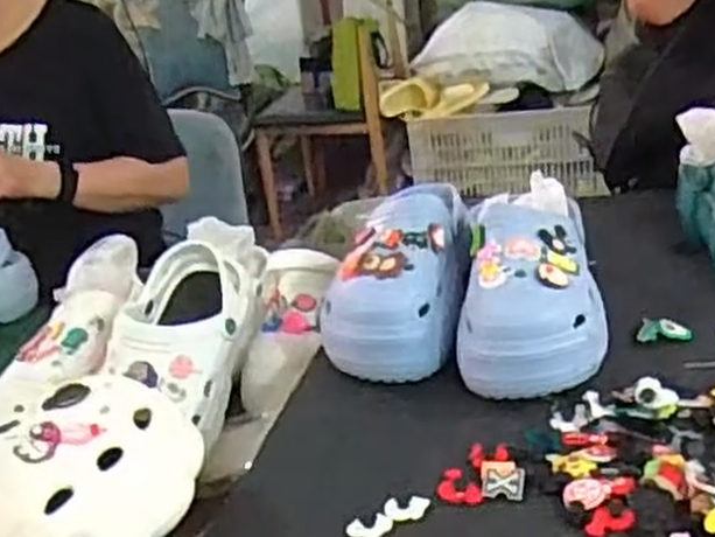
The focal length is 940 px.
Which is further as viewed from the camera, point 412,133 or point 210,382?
point 412,133

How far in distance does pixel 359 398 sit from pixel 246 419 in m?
0.184

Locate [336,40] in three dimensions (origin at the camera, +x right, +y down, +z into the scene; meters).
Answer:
(-0.060, -0.652, 2.680)

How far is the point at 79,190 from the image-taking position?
1.287 metres

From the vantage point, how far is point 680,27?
3.135 ft

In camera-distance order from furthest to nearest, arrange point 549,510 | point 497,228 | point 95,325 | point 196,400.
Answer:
point 95,325 > point 196,400 > point 497,228 > point 549,510

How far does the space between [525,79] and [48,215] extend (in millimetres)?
1727

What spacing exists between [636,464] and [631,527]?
0.172ft

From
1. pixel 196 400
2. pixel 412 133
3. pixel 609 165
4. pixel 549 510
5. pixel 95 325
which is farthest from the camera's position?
pixel 412 133

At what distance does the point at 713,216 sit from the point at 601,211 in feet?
0.996

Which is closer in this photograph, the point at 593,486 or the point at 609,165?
the point at 593,486

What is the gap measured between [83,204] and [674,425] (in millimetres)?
907

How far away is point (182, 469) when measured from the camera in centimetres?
58.2

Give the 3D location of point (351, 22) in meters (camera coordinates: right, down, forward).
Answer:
(-0.016, -0.688, 2.622)

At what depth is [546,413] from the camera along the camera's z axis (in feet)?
2.235

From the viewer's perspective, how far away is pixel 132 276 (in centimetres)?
100.9

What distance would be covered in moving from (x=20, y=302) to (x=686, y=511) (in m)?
0.902

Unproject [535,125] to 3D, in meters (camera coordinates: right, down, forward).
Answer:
(0.523, -0.419, 2.730)

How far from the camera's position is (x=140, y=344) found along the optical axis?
81.4cm

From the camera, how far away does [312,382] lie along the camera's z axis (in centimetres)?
77.5

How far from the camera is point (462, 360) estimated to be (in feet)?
2.336

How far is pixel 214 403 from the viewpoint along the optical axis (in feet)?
2.759

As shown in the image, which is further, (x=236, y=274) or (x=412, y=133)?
(x=412, y=133)
